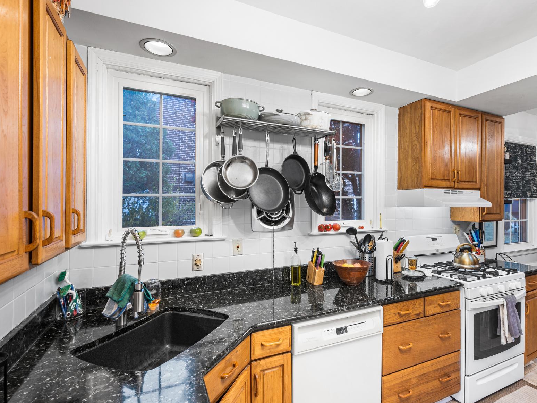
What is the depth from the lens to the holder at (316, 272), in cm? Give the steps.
Edges: (311, 261), (311, 284)
Real size across the line of sight ≈ 16.7 cm
Apparent size = 284 − 261 = 23 px
Focal length ≈ 280 px
Depth = focal length × real size ÷ apparent size = 280 × 16.7 ÷ 23 = 203.3 cm
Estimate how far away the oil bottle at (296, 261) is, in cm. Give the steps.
Edges: (295, 242), (295, 286)
Real size across the line of sight ≈ 31.2 cm
Apparent size = 286 − 242 = 44 px
Depth = focal length × real size ÷ apparent size = 280 × 31.2 ÷ 44 = 198.5 cm
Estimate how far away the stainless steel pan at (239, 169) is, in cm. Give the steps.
Edges: (221, 171), (258, 171)
Real size across the line of sight ≈ 22.8 cm
Apparent size = 258 − 221 = 37 px
Depth = focal length × real size ÷ apparent size = 280 × 22.8 ÷ 37 = 172.5 cm
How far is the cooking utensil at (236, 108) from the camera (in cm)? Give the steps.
Edges: (214, 103), (263, 110)
Real size across the line of sight ≈ 31.8 cm
Apparent size = √((263 − 214)² + (110 − 103)²) = 49 px
Depth = focal length × real size ÷ apparent size = 280 × 31.8 ÷ 49 = 181.7 cm
